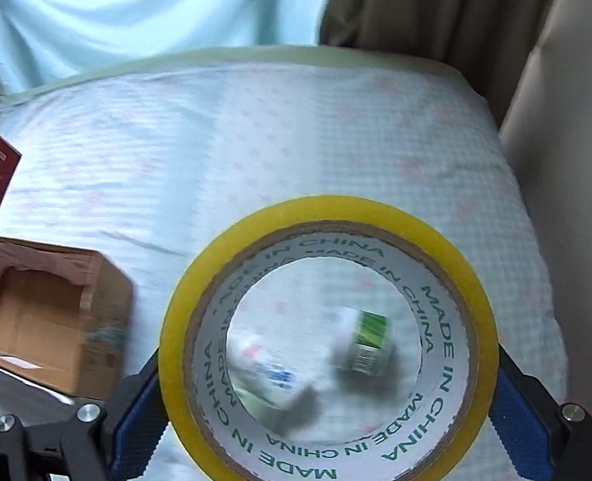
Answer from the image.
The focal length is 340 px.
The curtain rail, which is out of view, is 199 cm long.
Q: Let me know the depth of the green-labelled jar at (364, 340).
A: 32.5 cm
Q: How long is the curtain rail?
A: 199 cm
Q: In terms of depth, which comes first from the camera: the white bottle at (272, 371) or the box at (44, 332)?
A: the white bottle
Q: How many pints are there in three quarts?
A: There are six pints in three quarts.
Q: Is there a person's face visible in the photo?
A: No, there is no face visible in the photo.
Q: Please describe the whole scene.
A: A gripper holds a yellow roll of tape close to the camera, above a bed or similar surface covered with a pale patterned sheet. Two small white containers can be seen through the middle of the roll, and an open cardboard box is on the left. Light blue and dark brown fabric hang in the background.
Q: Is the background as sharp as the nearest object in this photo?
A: No, the background is noticeably blurrier than the object closest to the camera.
